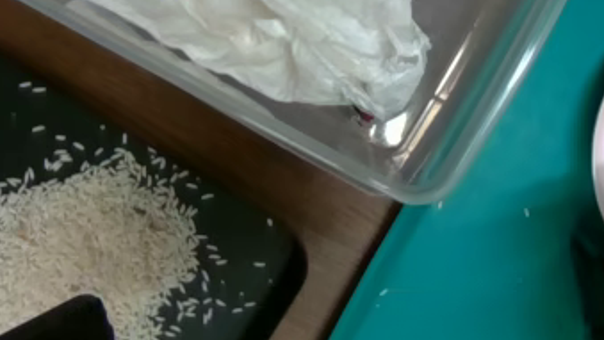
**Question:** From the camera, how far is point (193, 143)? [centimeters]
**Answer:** 35.5 cm

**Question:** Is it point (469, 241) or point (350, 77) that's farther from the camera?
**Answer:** Point (469, 241)

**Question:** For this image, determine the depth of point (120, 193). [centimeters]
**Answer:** 35.5 cm

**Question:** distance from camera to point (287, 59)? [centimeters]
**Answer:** 28.5 cm

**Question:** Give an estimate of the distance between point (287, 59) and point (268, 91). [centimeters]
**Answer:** 1.9 cm

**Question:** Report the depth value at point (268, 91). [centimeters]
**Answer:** 29.2 cm

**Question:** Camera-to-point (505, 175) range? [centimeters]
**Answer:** 34.5 cm

